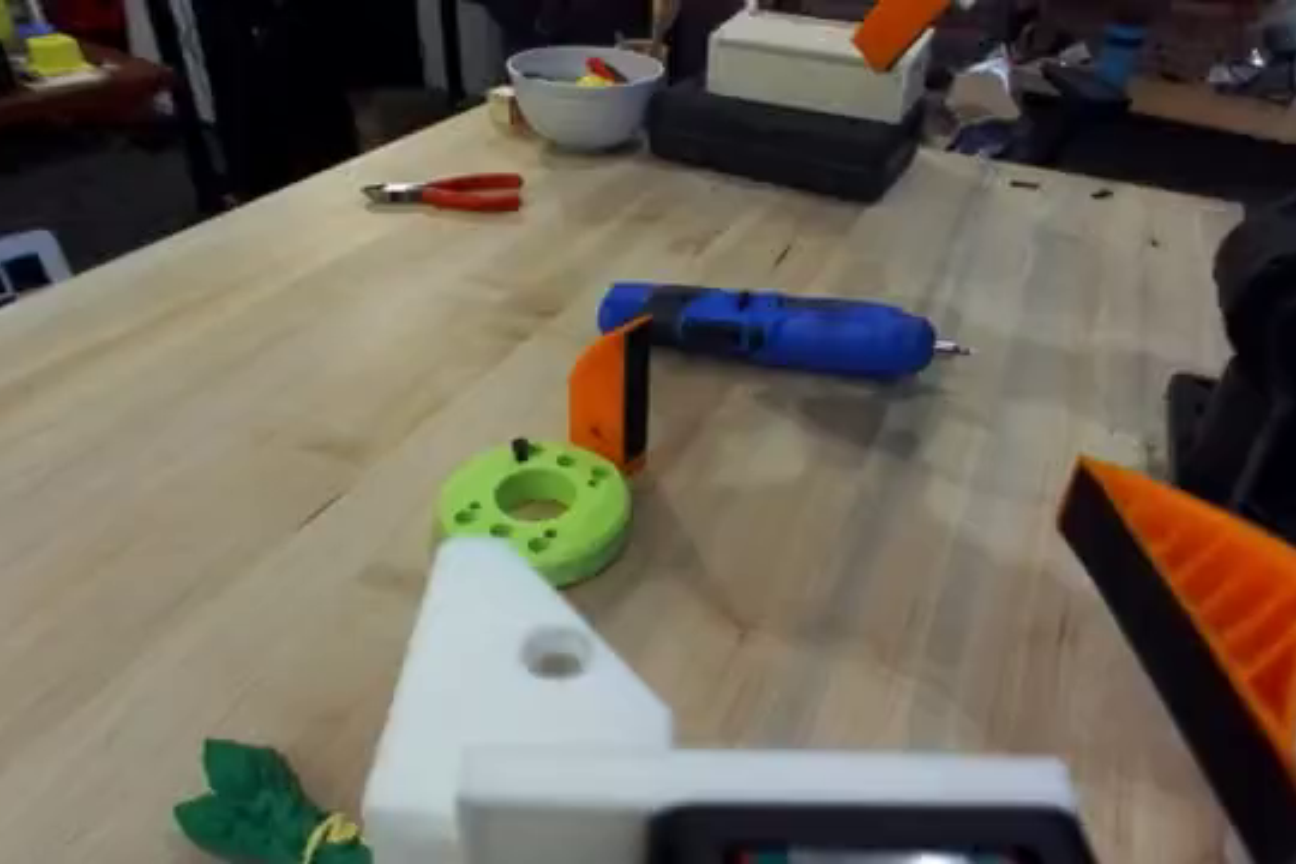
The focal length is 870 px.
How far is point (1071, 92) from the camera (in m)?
1.435
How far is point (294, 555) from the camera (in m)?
0.398
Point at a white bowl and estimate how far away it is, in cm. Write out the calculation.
Pixel: (589, 118)
Edge pixels: (517, 98), (649, 98)
Size in the image = 649 - 517 = 132 px
Physical size: about 12.4 cm
Depth = focal length * physical size / size in the image = 870 * 12.4 / 132 = 81.7 cm
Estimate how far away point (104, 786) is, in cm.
30.5
